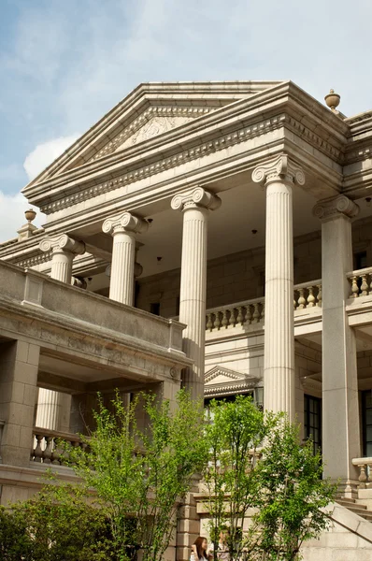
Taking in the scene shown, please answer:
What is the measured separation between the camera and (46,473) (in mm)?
20094

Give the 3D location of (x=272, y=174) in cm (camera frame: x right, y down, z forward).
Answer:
(258, -317, 2497)

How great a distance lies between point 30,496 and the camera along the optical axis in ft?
65.0

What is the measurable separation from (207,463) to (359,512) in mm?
5908

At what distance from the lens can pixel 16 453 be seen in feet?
65.5

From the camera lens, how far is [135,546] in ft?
54.6

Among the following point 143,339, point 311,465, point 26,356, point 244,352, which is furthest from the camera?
point 244,352

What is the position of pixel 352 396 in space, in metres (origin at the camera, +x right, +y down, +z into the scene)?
(5.00, 3.49, 25.05)

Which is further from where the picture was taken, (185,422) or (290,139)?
(290,139)

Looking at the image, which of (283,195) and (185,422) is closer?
(185,422)

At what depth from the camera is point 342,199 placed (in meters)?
26.8

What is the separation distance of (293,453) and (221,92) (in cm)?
1334

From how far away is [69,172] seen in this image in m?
30.6

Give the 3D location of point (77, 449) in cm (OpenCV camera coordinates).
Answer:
(-247, 382, 1892)

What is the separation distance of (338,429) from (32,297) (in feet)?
32.1

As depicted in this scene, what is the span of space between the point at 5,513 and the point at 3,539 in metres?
0.57

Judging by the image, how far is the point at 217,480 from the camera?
17.5m

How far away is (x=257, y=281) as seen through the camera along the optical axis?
107 ft

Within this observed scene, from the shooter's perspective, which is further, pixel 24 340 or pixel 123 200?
pixel 123 200

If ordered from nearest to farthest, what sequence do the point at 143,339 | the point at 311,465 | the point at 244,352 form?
the point at 311,465 < the point at 143,339 < the point at 244,352

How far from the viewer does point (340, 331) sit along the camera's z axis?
25703 millimetres

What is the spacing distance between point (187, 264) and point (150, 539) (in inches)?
457

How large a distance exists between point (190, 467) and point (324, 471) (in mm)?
9090
